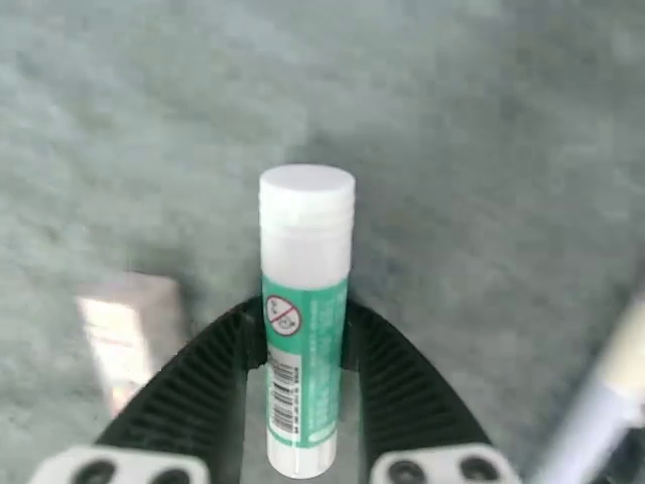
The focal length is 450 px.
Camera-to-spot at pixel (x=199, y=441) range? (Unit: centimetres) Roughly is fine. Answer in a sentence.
Seen from the camera, the spot at pixel (x=199, y=441) lies at a depth of 8 cm.
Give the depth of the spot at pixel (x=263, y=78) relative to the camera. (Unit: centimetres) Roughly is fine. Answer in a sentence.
In camera coordinates, the spot at pixel (x=263, y=78) has a depth of 10 cm.
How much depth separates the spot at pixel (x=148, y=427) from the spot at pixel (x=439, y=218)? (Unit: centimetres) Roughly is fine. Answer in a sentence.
The extra depth of the spot at pixel (x=439, y=218) over the spot at pixel (x=148, y=427) is 3 cm.
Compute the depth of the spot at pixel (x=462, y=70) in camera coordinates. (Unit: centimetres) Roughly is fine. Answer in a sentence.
Looking through the camera, the spot at pixel (x=462, y=70) is about 10 cm away.
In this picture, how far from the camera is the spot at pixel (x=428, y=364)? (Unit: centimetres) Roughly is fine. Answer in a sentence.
Measured from the camera, the spot at pixel (x=428, y=364) is 10 cm away.
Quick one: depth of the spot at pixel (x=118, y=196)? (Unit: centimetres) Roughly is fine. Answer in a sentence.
The estimated depth of the spot at pixel (x=118, y=196) from the camera is 12 cm.
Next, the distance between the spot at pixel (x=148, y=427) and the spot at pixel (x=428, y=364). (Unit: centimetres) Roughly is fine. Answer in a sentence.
The Euclidean distance from the spot at pixel (x=148, y=427) to the spot at pixel (x=428, y=364) measures 6 cm.
